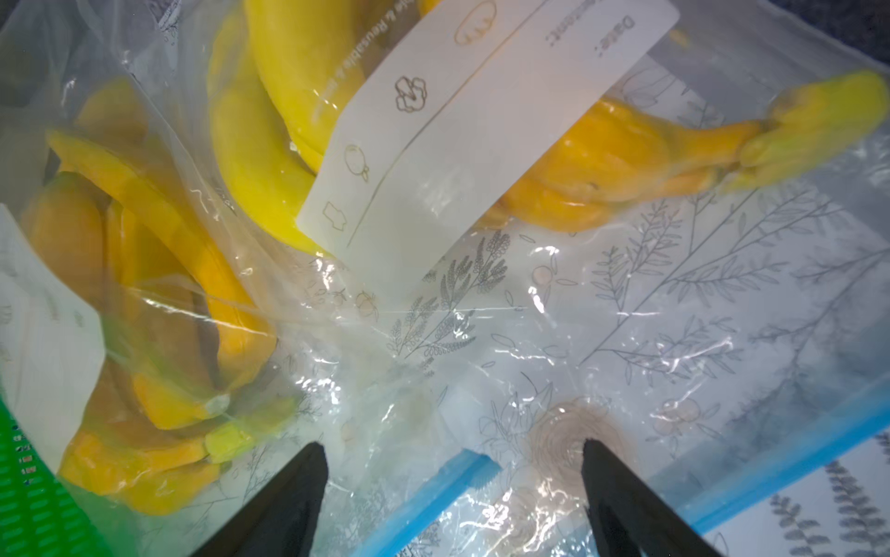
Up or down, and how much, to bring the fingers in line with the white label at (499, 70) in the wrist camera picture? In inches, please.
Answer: up by 3.9 inches
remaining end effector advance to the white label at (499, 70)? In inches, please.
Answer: 2.1 inches
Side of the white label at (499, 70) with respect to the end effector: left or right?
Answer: right
